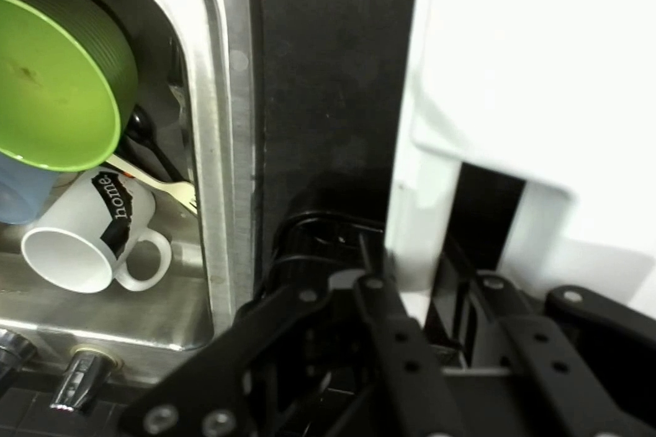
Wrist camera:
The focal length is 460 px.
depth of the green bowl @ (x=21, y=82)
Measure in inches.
14

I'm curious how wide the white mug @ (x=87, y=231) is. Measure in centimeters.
13

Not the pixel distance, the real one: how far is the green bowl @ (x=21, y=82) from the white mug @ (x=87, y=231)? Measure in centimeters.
13

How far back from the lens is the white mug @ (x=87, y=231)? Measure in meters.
0.41

